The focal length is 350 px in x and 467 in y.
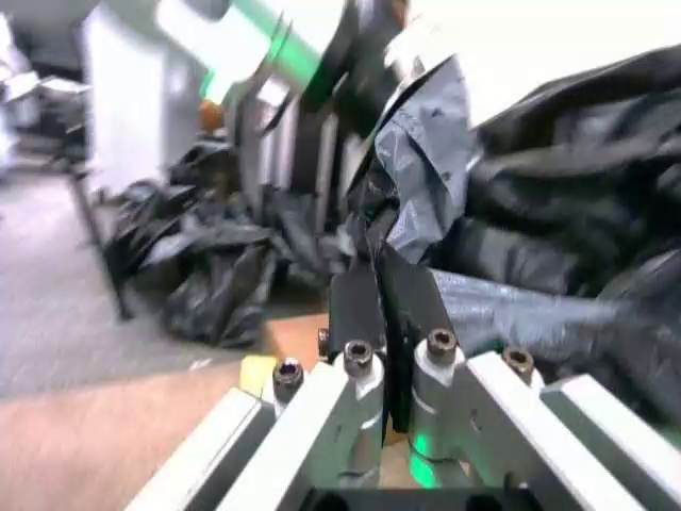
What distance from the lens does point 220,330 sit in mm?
740

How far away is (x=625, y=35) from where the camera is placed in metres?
0.43

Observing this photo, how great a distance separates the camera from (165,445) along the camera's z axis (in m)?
0.51

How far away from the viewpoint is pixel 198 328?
73.5 cm

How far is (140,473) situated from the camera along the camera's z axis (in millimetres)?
468

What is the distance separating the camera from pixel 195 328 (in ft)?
2.41

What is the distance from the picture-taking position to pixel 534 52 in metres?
0.53
